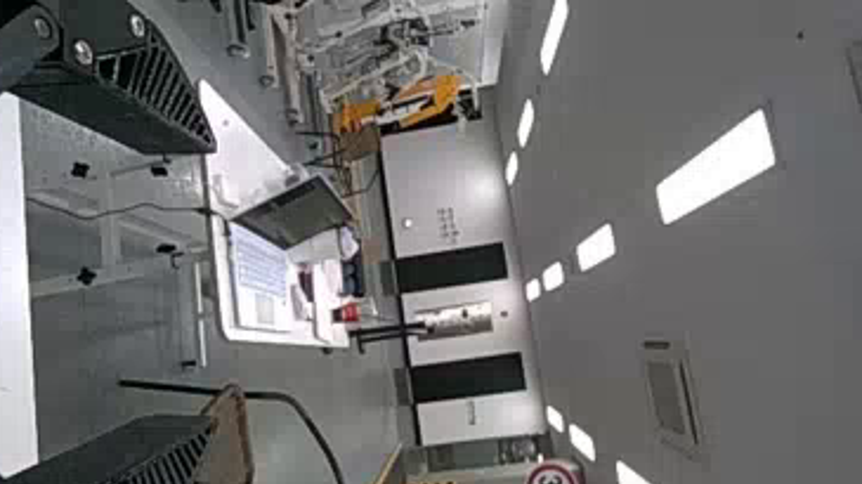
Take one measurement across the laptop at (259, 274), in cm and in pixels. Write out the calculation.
True size: about 23.5 cm
Edges: (258, 238), (263, 330)
Size in pixels = sqrt((263 - 258)^2 + (330 - 238)^2) = 92 px
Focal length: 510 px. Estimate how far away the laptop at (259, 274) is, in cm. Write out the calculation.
Depth = focal length * true size / size in pixels = 510 * 23.5 / 92 = 130.3 cm
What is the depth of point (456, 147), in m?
8.58
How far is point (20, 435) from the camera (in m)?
0.47
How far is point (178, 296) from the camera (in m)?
2.24
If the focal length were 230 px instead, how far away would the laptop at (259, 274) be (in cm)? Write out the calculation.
Depth = focal length * true size / size in pixels = 230 * 23.5 / 92 = 58.8 cm
